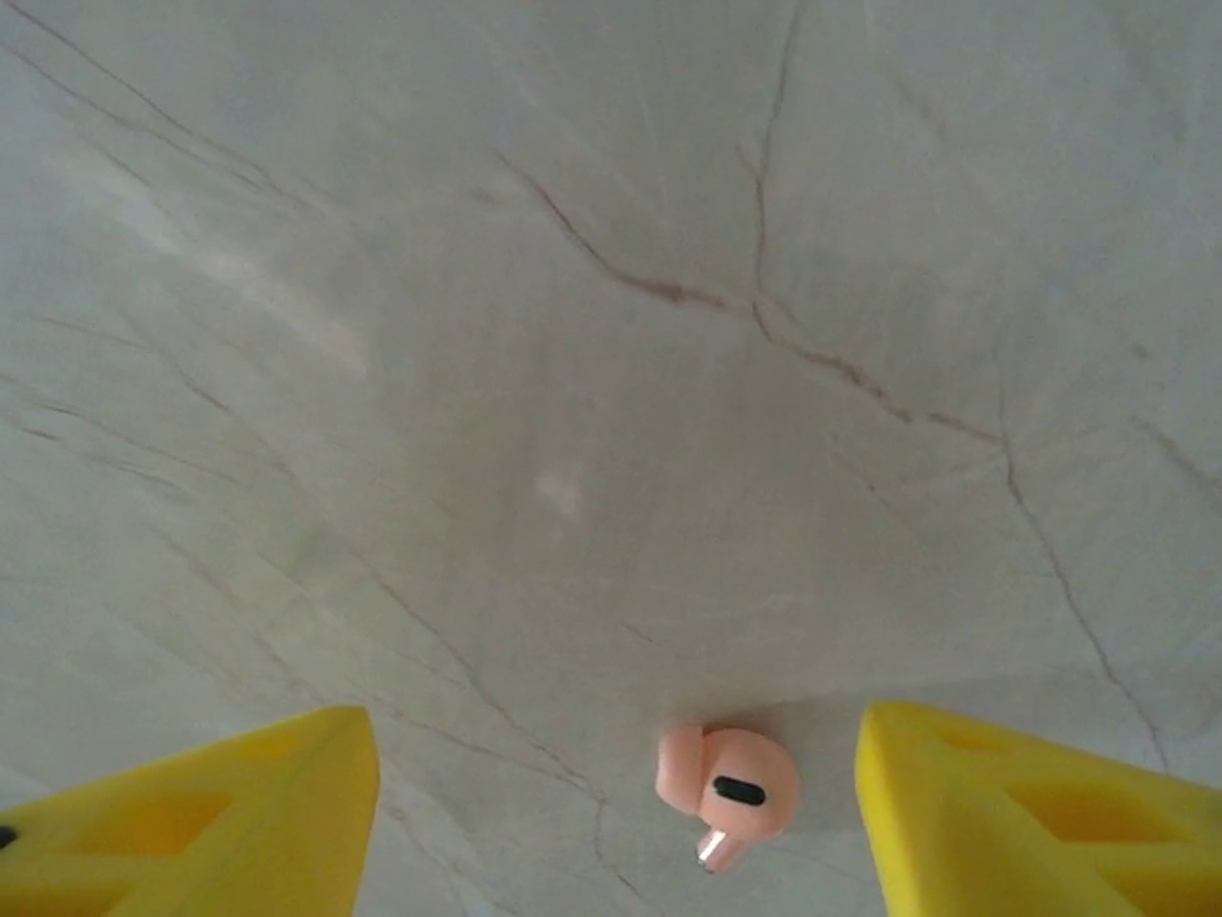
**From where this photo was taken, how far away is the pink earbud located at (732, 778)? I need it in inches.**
It's about 4 in away.

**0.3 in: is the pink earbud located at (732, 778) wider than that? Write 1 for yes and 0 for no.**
1

